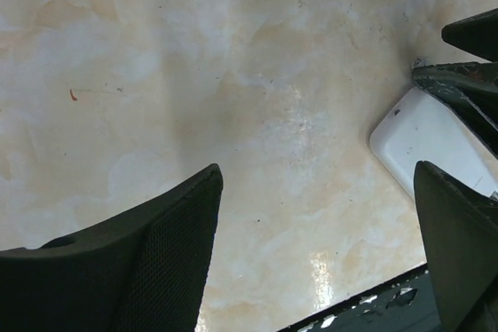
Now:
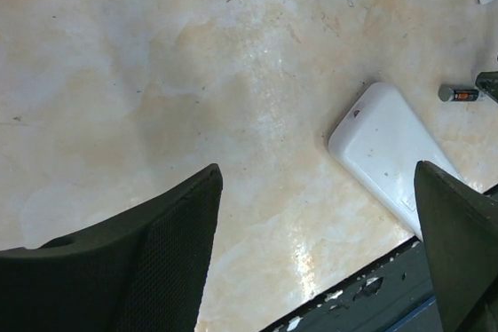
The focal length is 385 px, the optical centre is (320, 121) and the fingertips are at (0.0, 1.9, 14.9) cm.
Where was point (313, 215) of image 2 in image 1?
[356, 214]
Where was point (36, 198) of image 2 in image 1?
[124, 161]
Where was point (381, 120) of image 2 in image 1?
[420, 120]
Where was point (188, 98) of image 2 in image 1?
[257, 88]
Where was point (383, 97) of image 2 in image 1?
[422, 99]
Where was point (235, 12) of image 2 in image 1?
[305, 17]
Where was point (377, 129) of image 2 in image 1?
[417, 128]
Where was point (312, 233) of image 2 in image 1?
[353, 232]
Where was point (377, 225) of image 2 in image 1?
[415, 233]
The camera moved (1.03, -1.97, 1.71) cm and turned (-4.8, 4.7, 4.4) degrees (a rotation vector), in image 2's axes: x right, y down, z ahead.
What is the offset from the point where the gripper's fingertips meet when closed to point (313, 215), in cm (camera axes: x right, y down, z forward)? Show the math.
Match in image 1: (356, 214)
Lens distortion: small
Corrected for the turn = (356, 214) rotated by (4.8, -4.7, -4.4) degrees = (330, 178)
Parallax in y = 178 - 215 = -37 px
Pixels from centre = 178 - 121 = 57 px
Depth = (focal length · move down - pixels from centre · move ahead) / parallax = (385 · (-1.97) - 57 · 1.71) / (-37) = (-758.45 - 97.47) / (-37) = -855.92 / (-37) = 23.1 cm
Right of the camera = (x - centre x) · depth / focal length = (313 - 320) · 23.1 / 385 = -0.4 cm
Down from the camera = (y - centre y) · depth / focal length = (215 - 121) · 23.1 / 385 = 5.6 cm
From the fingertips = (right, down, depth) - fingertips = (-0.4, 5.6, 23.1) - (0.0, 1.9, 14.9) = (-0.4, 3.7, 8.2) cm
Between the fingers? no
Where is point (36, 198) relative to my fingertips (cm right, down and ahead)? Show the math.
Match in image 1: (124, 161)
Lens distortion: small
Corrected for the turn = (124, 161) rotated by (4.8, -4.7, -4.4) degrees = (87, 146)
Parallax in y = 146 - 198 = -52 px
Pixels from centre = 146 - 121 = 25 px
Depth = (focal length · move down - pixels from centre · move ahead) / parallax = (385 · (-1.97) - 25 · 1.71) / (-52) = (-758.45 - 42.75) / (-52) = -801.2 / (-52) = 15.4 cm
Right of the camera = (x - centre x) · depth / focal length = (36 - 320) · 15.4 / 385 = -11.4 cm
Down from the camera = (y - centre y) · depth / focal length = (198 - 121) · 15.4 / 385 = 3.1 cm
From the fingertips = (right, down, depth) - fingertips = (-11.4, 3.1, 15.4) - (0.0, 1.9, 14.9) = (-11.4, 1.2, 0.5) cm
Between the fingers? no
